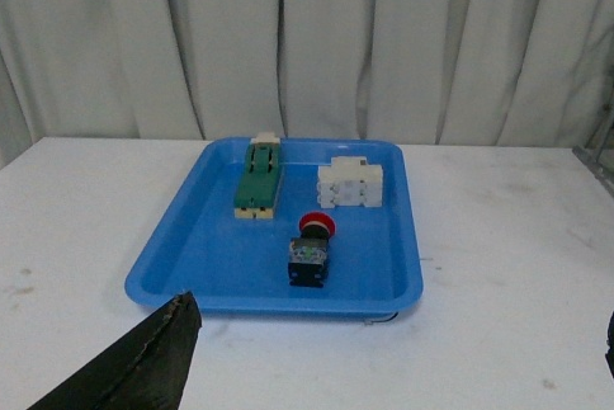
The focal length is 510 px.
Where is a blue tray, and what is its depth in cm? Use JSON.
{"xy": [211, 254], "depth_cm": 52.2}
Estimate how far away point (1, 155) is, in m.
0.682
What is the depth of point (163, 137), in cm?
73.5
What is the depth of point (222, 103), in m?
0.699
